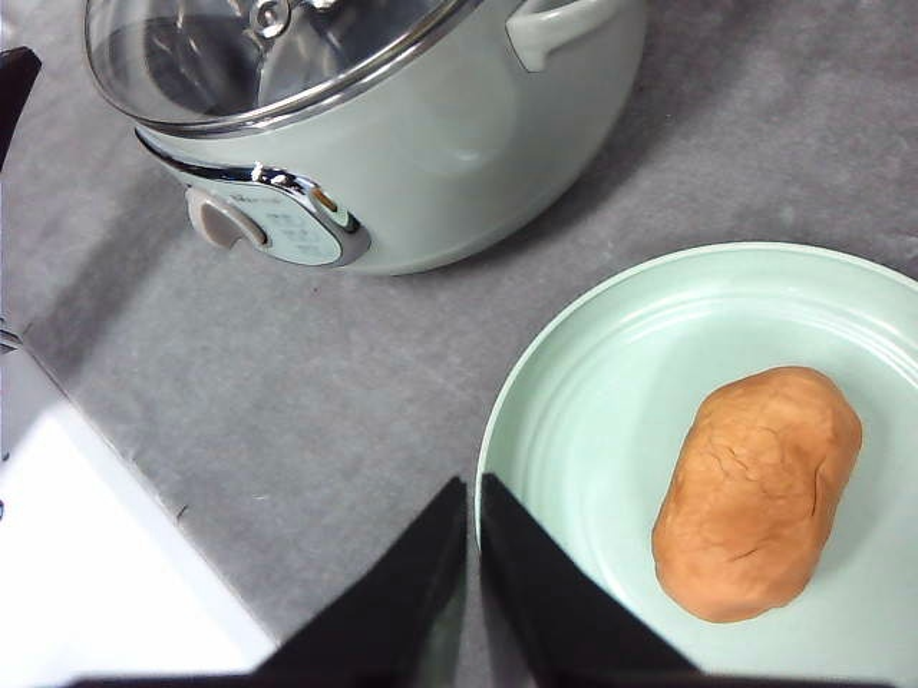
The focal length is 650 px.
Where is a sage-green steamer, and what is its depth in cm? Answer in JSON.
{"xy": [418, 159], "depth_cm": 25.4}
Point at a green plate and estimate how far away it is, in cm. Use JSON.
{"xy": [603, 373], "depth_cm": 28.5}
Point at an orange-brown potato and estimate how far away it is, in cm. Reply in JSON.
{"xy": [759, 492], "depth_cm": 20.1}
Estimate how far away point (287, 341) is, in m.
0.370
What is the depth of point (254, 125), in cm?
23.8
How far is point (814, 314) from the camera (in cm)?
26.1
